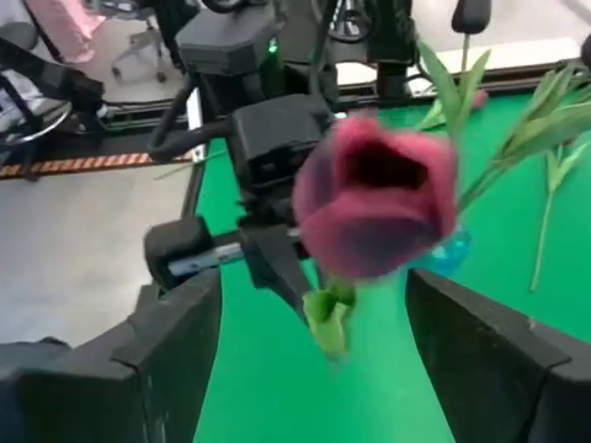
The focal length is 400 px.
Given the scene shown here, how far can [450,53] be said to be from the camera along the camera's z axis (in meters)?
0.863

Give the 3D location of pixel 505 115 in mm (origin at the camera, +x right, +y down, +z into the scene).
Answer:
(377, -192, 727)

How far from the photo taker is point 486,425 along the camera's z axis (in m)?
0.075

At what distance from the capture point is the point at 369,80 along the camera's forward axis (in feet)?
2.659

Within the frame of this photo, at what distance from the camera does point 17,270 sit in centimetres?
170.8

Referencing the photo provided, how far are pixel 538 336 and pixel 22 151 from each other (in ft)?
8.901

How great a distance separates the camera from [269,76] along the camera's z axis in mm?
266

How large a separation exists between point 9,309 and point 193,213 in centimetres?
141.6

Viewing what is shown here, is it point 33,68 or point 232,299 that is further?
point 33,68

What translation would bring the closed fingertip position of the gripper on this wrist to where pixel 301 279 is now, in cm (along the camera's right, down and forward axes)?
(-0.3, 1.7, 12.8)

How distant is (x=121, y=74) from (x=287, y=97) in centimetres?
299.8

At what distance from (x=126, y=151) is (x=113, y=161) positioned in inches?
3.57

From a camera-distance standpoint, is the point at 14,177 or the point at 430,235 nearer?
the point at 430,235

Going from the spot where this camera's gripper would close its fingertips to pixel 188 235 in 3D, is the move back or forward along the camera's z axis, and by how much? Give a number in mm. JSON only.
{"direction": "forward", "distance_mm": 128}

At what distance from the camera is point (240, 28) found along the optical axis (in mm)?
253

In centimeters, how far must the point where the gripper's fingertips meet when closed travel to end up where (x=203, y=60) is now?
19.9

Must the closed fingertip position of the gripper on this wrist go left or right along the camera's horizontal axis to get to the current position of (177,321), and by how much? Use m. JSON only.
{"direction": "left", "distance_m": 0.027}

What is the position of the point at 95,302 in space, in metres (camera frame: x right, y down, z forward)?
(-0.801, 0.322, 1.556)

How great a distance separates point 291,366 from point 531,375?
43.5 centimetres

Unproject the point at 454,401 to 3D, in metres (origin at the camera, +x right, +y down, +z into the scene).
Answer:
(0.034, 0.038, 0.085)

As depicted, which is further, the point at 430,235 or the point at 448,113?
the point at 448,113

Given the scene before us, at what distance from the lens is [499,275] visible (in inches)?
20.54

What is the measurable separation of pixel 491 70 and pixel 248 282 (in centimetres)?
63.1

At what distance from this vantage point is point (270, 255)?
0.236m

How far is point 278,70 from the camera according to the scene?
0.896 feet

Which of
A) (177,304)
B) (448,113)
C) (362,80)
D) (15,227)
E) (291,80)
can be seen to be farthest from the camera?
(15,227)

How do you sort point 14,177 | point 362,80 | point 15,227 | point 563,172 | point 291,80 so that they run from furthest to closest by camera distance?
point 14,177
point 15,227
point 362,80
point 563,172
point 291,80
